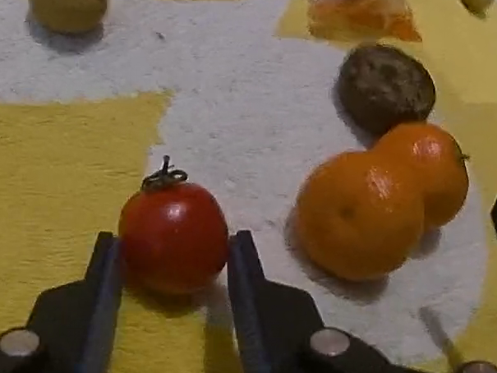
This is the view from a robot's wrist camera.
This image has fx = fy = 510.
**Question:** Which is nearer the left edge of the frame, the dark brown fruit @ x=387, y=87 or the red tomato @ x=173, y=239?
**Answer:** the red tomato

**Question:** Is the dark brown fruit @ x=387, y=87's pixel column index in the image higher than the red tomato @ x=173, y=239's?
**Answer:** yes

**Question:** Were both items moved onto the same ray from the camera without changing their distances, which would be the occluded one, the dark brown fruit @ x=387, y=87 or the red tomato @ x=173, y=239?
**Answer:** the dark brown fruit

